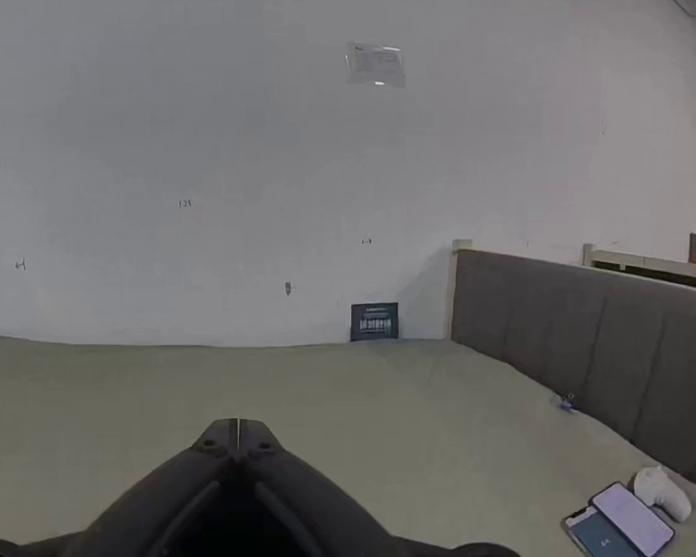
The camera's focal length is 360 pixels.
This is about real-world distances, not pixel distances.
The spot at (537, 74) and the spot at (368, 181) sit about 103 centimetres from each other.
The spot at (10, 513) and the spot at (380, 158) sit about 132 centimetres from each other.
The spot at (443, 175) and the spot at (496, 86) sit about 49 centimetres from each other.
